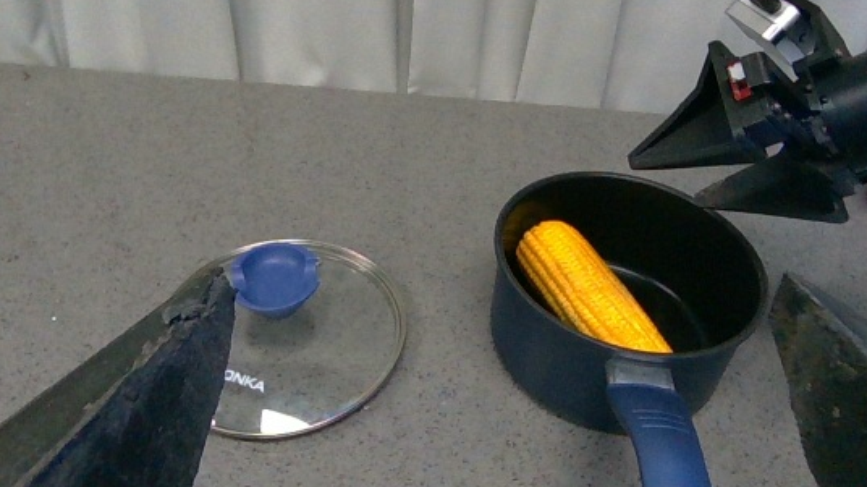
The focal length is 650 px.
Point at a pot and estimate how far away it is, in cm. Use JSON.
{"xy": [676, 253], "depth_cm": 46.2}
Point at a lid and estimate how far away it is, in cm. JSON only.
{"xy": [317, 342], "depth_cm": 42.8}
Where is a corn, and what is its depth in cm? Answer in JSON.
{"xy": [562, 264], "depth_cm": 42.7}
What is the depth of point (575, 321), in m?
0.40
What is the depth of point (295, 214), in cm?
54.7
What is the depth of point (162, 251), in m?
0.50
